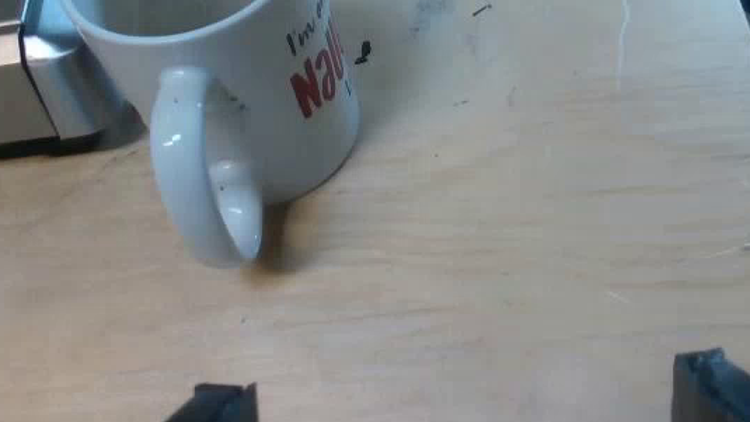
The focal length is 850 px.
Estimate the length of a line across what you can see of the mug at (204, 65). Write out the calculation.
Actual span ≈ 7.6 cm
Edges: (131, 103), (328, 4)
Apparent span = √((328 − 131)² + (103 − 4)²) = 220 px
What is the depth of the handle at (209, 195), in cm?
27.8
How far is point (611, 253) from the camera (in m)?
0.315
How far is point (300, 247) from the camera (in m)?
0.331
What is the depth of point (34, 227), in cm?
34.9
